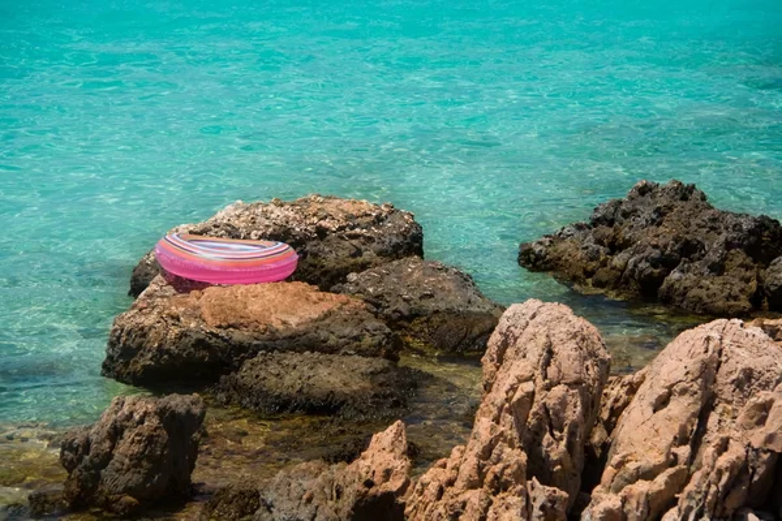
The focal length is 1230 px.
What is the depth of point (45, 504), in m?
7.30
